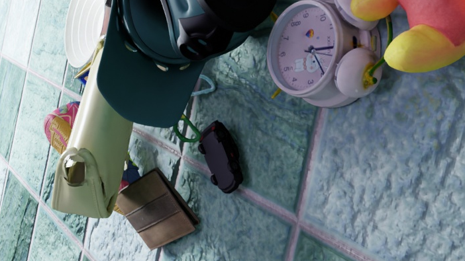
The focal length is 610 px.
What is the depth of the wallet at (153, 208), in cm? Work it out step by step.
Opposite edges: (133, 182), (178, 239)
Physical size ≈ 10.2 cm
Apparent size = sqrt((178 - 133)^2 + (239 - 182)^2) = 73 px
Depth = focal length * physical size / apparent size = 610 * 10.2 / 73 = 85.2 cm
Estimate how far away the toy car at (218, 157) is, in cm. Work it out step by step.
Opposite edges: (209, 125), (235, 190)
Physical size ≈ 9.0 cm
Apparent size = sqrt((235 - 209)^2 + (190 - 125)^2) = 70 px
Depth = focal length * physical size / apparent size = 610 * 9.0 / 70 = 78.4 cm
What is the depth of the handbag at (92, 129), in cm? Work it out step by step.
Opposite edges: (102, 40), (58, 211)
Physical size ≈ 24.2 cm
Apparent size = sqrt((102 - 58)^2 + (211 - 40)^2) = 177 px
Depth = focal length * physical size / apparent size = 610 * 24.2 / 177 = 83.4 cm
